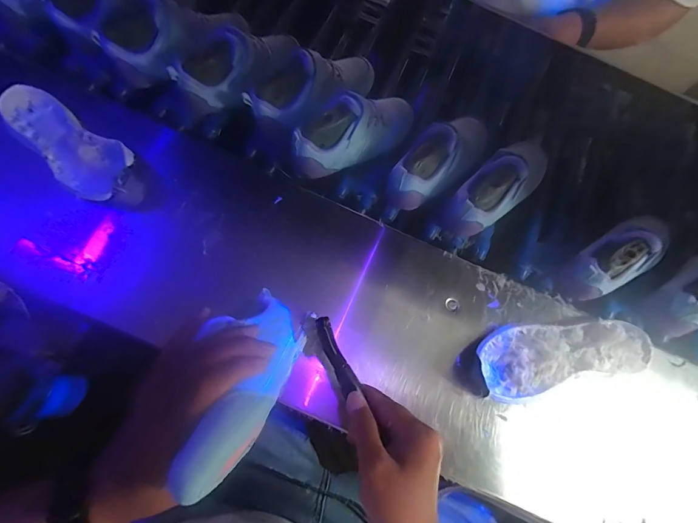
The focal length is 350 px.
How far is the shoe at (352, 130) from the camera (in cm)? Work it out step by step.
Opposite edges: (292, 154), (410, 105)
True size across the line of sight ≈ 17.5 cm
Apparent size = √((410 − 292)² + (154 − 105)²) = 128 px
Distance from the camera = focal length × true size / apparent size = 350 × 17.5 / 128 = 47.9 cm
